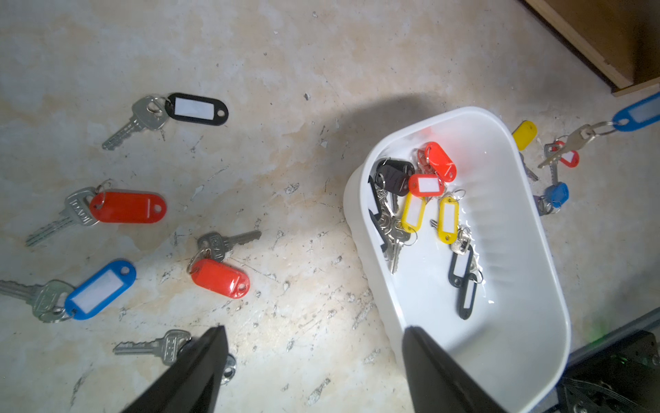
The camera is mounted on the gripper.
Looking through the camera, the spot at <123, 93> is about 0.18 m away.
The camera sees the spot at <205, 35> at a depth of 0.20 m.
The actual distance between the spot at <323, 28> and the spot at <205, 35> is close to 0.11 m.
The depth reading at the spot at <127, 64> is 0.19 m.
